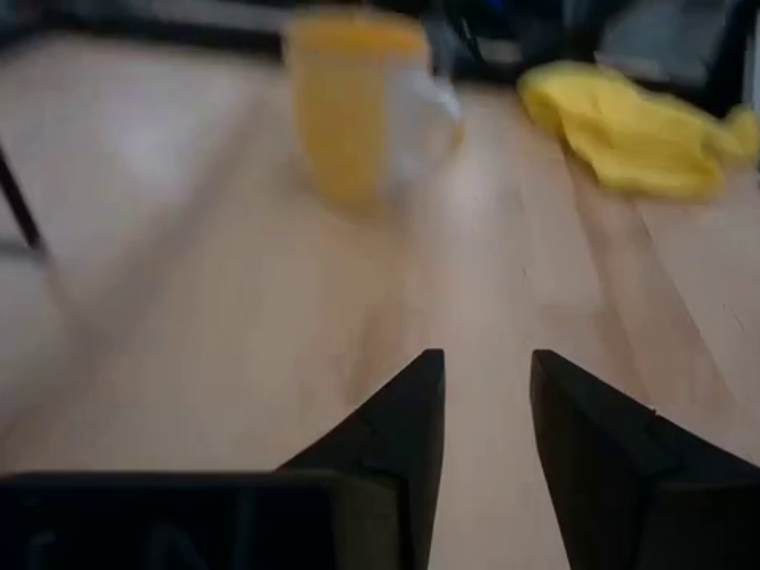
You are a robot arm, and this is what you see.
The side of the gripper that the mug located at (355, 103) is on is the left.
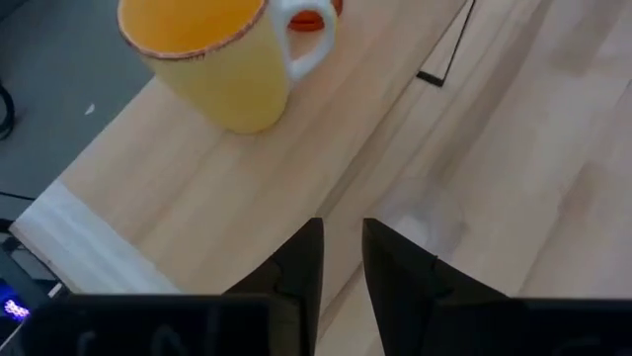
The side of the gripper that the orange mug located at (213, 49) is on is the left.
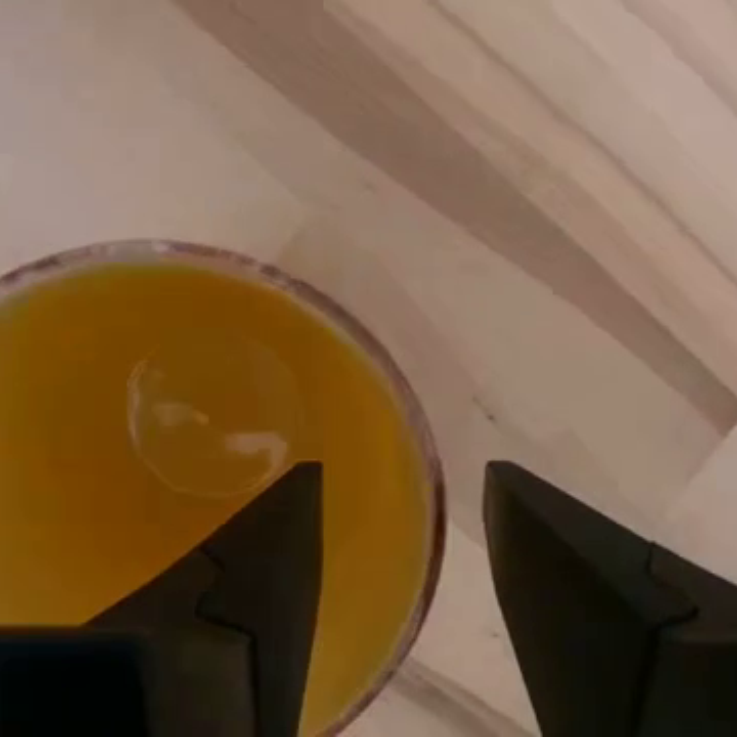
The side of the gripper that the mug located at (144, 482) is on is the left.
